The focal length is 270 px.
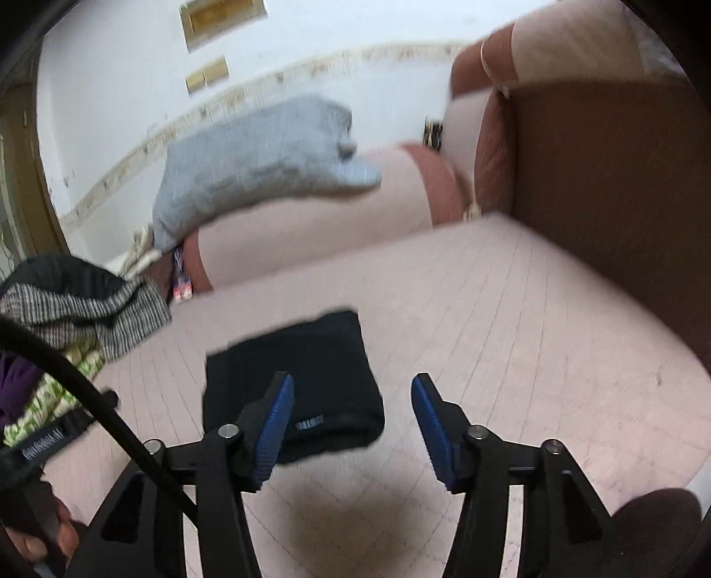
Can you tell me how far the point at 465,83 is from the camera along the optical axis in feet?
1.87

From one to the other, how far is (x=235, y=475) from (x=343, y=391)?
0.608 feet

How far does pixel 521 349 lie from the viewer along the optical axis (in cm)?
26.9

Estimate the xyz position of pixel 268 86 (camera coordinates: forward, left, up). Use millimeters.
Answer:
(671, 279, 743)

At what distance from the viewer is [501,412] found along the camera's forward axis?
0.703ft

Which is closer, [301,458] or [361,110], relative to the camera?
[301,458]

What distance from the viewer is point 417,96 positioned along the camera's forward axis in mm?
709

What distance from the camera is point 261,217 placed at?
65.7 cm

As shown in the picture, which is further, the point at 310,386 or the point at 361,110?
the point at 361,110

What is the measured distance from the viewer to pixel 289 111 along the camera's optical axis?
2.009ft

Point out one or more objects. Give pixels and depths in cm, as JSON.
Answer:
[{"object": "pants", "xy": [311, 369], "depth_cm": 27.8}]

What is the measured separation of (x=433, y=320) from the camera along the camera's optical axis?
361 millimetres

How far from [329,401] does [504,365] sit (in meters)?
0.19

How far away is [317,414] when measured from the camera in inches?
8.79

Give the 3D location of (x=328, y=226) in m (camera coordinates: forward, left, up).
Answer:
(0.651, 0.055, 0.195)

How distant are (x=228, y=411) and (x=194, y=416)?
11.4 centimetres

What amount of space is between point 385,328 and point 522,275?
0.25 metres

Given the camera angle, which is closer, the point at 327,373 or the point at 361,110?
the point at 327,373
